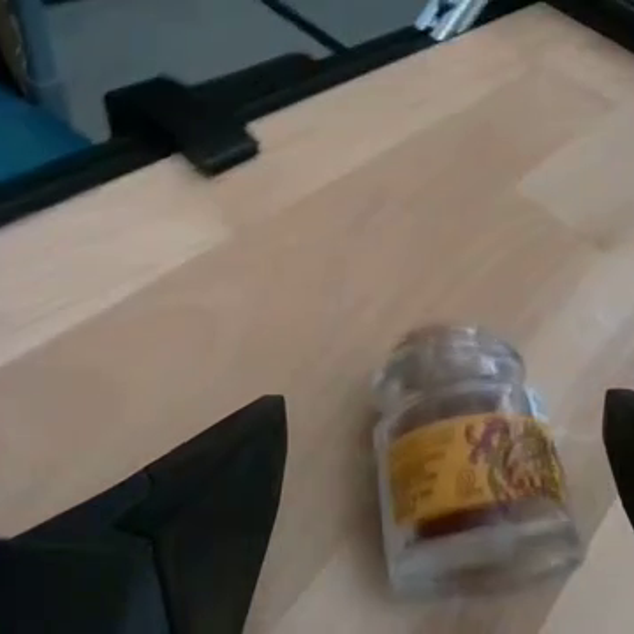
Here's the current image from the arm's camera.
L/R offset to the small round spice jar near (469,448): Right: 0.7 cm.
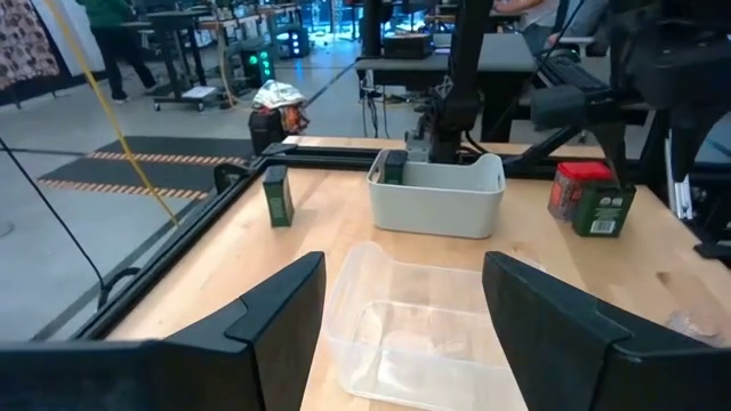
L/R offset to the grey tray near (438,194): Right: 8.3 cm.
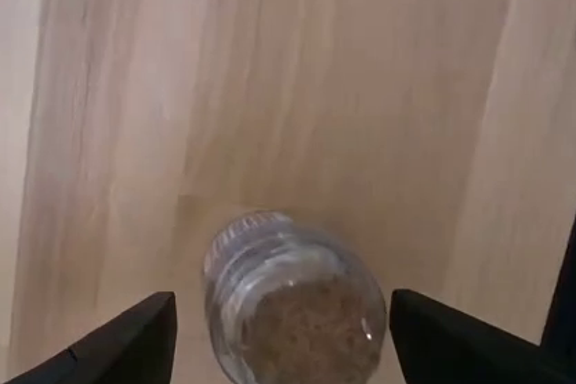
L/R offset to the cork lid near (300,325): Right: 0.3 cm.
